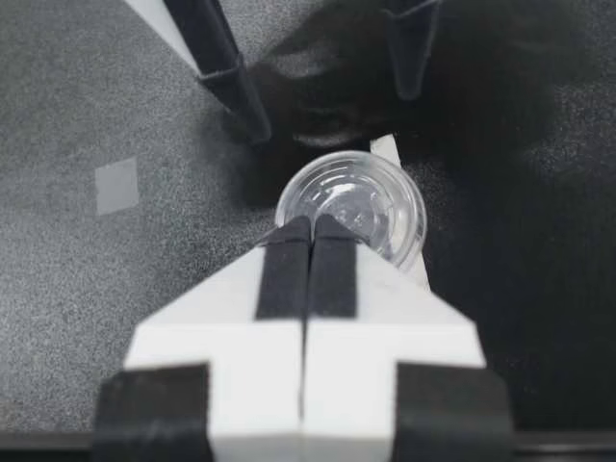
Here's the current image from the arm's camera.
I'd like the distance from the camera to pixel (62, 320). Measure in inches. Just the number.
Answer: 9.4
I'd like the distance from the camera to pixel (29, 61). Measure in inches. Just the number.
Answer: 11.1
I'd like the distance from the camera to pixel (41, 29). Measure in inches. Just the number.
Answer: 11.3
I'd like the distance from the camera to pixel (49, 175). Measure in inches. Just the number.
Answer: 10.3
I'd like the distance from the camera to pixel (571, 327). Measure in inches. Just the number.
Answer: 7.5
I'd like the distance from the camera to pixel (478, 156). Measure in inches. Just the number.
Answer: 8.4
